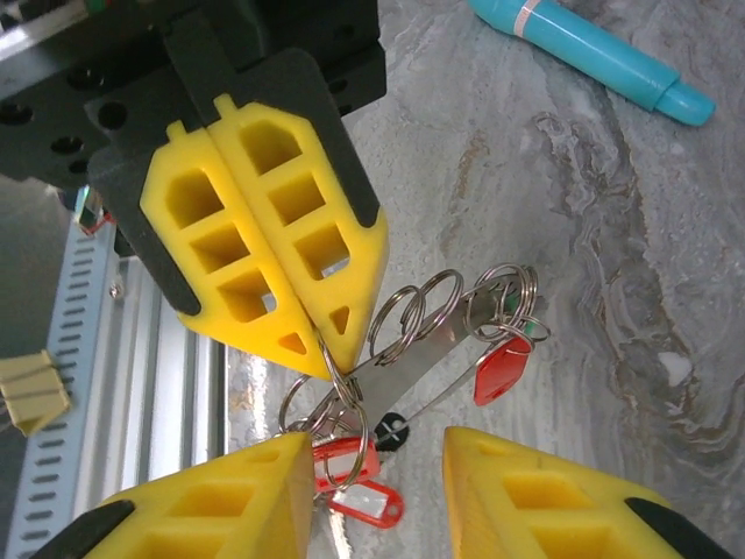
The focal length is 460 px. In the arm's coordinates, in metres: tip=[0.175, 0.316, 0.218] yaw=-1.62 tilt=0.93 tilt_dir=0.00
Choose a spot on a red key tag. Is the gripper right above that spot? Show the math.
Red key tag: at (374, 503)
Where the gripper would land: (404, 496)
Gap right in the picture ≈ -0.018 m
Gap up in the picture ≈ -0.004 m
Picture right, in the arm's axes = (cos(yaw), sin(yaw)) = (cos(-1.62), sin(-1.62)) = (-0.049, -0.999)
Picture up, in the arm's axes = (-sin(yaw), cos(yaw)) = (0.999, -0.049)
Move = gap right × picture right + gap up × picture up = -0.018 × (-0.049, -0.999) + (-0.004) × (0.999, -0.049) = (-0.003, 0.018) m
Goal = tip + move = (0.175, 0.316) + (-0.003, 0.018) = (0.172, 0.334) m
Length of the move = √((-0.003)² + 0.018²) = 0.018 m
Lined up (within 0.02 m)? 0.018 < 0.02, so yes
